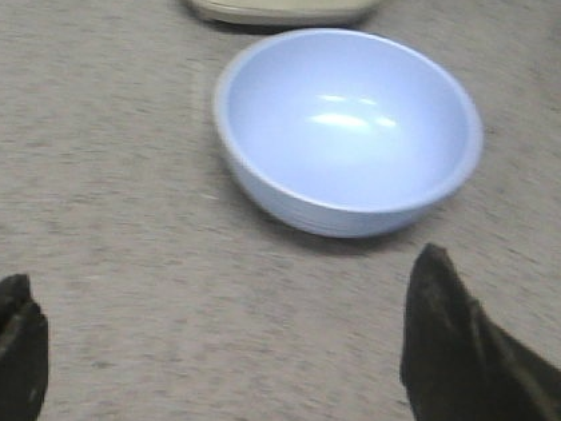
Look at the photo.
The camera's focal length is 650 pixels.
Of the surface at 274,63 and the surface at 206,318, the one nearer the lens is the surface at 206,318.
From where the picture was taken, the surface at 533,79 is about 458 millimeters away.
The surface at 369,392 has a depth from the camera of 301 millimeters.
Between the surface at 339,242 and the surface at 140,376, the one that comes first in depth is the surface at 140,376.
